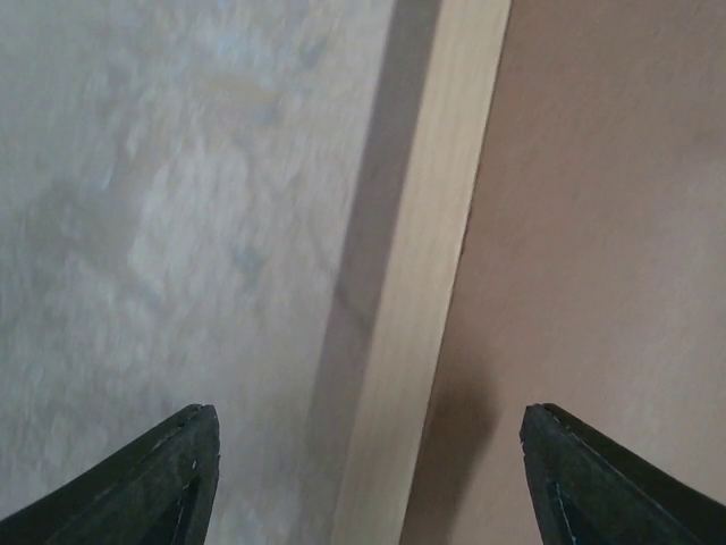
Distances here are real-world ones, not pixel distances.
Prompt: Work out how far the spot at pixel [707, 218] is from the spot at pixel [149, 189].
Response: The distance is about 14.4 centimetres.

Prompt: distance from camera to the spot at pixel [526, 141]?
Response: It's about 11.3 centimetres away.

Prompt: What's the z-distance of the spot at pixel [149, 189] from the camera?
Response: The camera is 11.5 centimetres from the spot at pixel [149, 189].

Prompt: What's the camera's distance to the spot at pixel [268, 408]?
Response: 11.6 centimetres from the camera.

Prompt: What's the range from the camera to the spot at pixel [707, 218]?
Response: 11.1 centimetres, roughly.

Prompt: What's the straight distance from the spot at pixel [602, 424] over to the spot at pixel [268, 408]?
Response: Looks like 8.6 centimetres.

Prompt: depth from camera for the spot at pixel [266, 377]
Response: Depth: 11.6 centimetres.

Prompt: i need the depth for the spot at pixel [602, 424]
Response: 11.2 centimetres or so.

